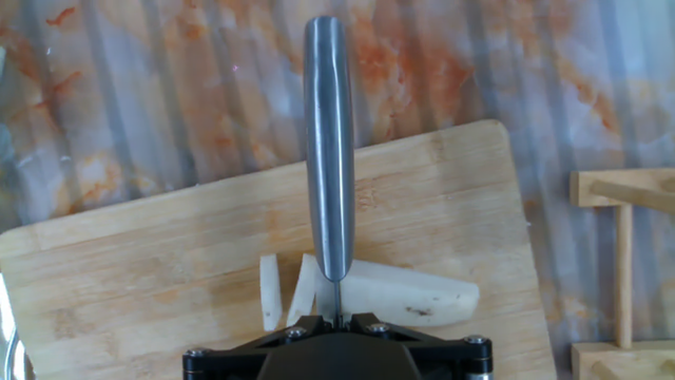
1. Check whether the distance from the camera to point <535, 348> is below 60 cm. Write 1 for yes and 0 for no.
1
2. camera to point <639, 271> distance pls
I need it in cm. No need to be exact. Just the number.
31
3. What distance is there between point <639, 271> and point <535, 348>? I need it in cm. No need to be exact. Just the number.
9
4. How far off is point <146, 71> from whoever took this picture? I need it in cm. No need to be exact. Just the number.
31
